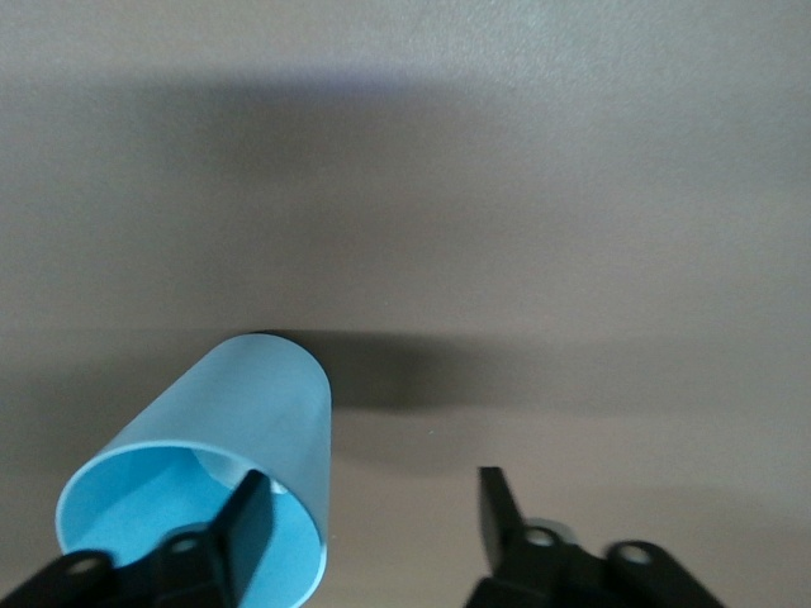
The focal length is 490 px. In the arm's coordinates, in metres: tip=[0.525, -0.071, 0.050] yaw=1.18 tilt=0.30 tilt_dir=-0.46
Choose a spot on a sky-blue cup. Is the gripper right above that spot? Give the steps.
Sky-blue cup: pixel (251, 408)
Where the gripper would land: (384, 392)
Offset right in the image ≈ -0.039 m
Offset up in the image ≈ 0.031 m (as if seen from straight overhead; perspective puts the point's pixel below the landing spot)
Image right, in the arm's axes = (cos(yaw), sin(yaw)) = (cos(1.18), sin(1.18)) = (0.381, 0.925)
Image up, in the arm's axes = (-sin(yaw), cos(yaw)) = (-0.925, 0.381)
Move = offset right × image right + offset up × image up = -0.039 × (0.381, 0.925) + 0.031 × (-0.925, 0.381) = (-0.044, -0.024) m
Goal = tip + move = (0.525, -0.071) + (-0.044, -0.024) = (0.481, -0.095) m
Distance to move = √((-0.044)² + (-0.024)²) = 0.050 m
Lined up (within 0.02 m)? 0.050 ≥ 0.02, so no
